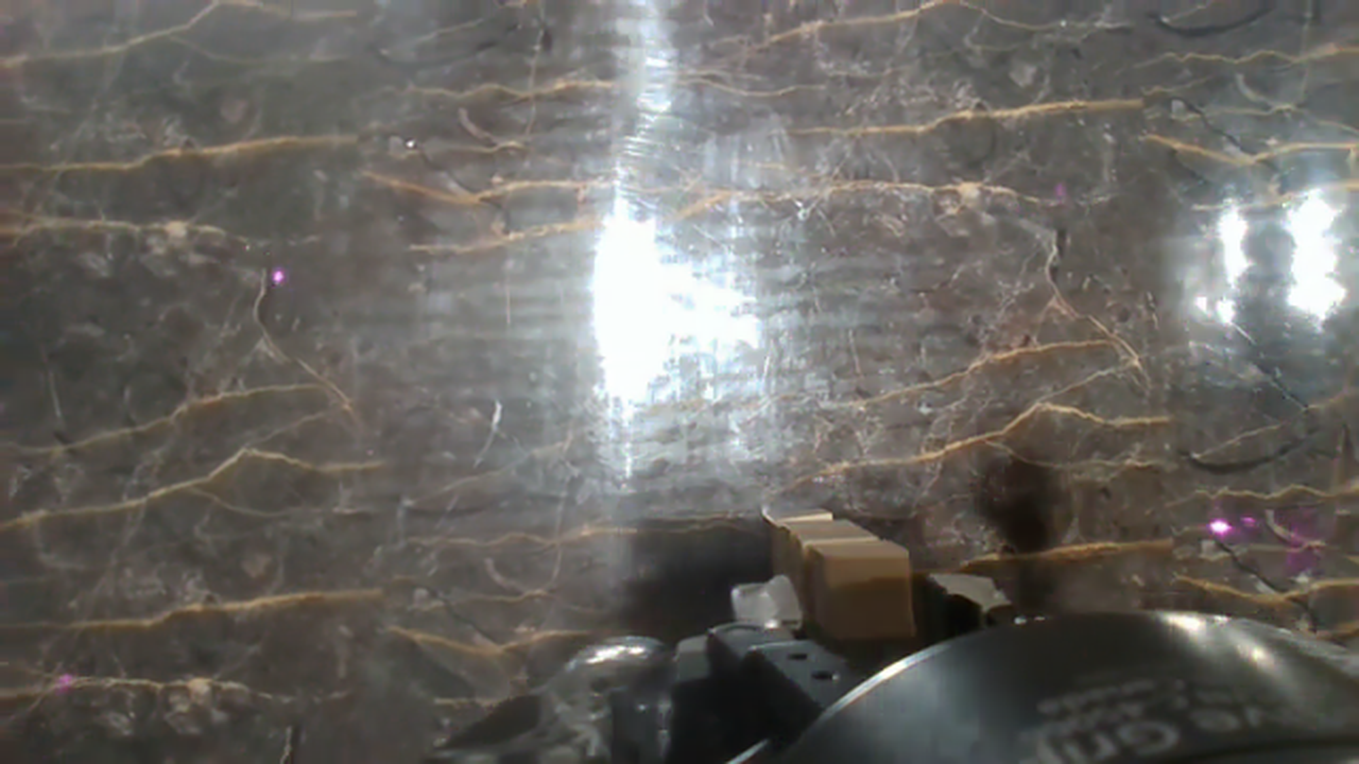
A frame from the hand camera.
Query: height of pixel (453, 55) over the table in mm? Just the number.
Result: 0
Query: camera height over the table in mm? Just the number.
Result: 317
